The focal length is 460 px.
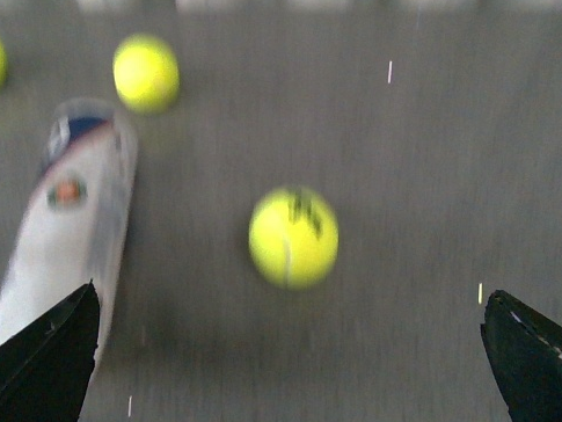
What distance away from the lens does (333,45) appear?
57.2 cm

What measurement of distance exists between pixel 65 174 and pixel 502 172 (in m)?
0.386

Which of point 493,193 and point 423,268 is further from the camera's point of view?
point 493,193

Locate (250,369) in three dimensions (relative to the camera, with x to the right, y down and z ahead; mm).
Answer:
(-21, 111, 325)

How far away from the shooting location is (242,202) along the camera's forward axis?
411mm

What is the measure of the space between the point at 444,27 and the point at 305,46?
0.618ft

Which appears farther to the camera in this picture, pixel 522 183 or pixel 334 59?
pixel 334 59

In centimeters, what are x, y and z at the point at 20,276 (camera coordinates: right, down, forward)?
(-16.2, 4.1, 27.6)

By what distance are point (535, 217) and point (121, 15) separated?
1.806 ft

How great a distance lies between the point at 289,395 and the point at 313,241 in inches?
4.15

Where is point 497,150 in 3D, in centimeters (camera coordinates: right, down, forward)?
(21.2, -6.0, 46.7)

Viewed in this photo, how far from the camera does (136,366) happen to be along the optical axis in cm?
32.2

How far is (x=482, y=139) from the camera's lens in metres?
0.476

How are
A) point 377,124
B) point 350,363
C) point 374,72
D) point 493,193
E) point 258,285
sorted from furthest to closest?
1. point 374,72
2. point 377,124
3. point 493,193
4. point 258,285
5. point 350,363

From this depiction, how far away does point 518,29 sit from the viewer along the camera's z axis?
609mm

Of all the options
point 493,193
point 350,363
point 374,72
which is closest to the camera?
point 350,363

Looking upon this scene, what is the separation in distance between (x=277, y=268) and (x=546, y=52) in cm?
47.0

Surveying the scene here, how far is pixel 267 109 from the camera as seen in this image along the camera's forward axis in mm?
492

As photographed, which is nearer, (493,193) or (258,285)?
(258,285)

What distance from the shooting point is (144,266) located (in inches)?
14.53

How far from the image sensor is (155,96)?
463mm

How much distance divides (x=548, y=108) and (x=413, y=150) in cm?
17.2

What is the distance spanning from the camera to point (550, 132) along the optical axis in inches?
19.15
